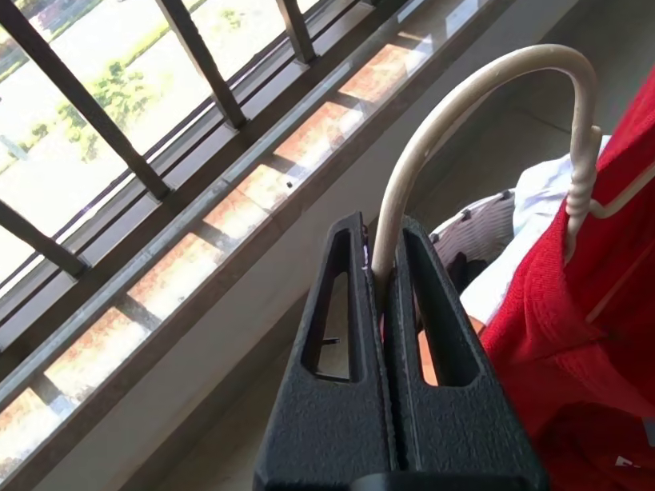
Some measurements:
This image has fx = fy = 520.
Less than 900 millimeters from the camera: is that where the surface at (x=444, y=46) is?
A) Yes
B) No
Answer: A
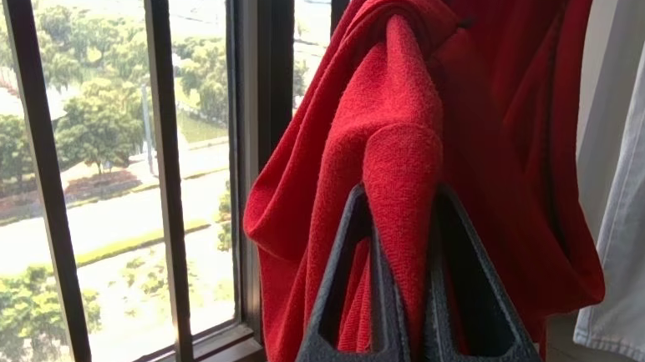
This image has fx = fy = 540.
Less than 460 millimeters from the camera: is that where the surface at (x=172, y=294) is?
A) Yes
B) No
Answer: B
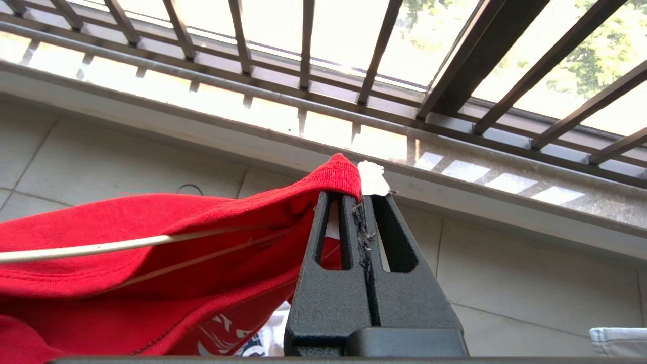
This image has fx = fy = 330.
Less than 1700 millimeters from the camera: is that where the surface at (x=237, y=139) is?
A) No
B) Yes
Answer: B
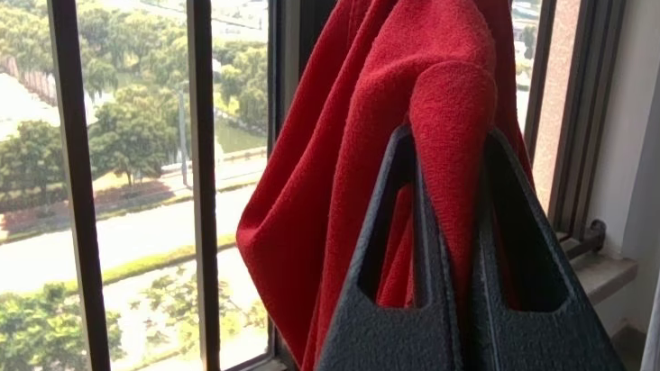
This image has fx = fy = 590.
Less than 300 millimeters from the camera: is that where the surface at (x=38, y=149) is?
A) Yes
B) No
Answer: B
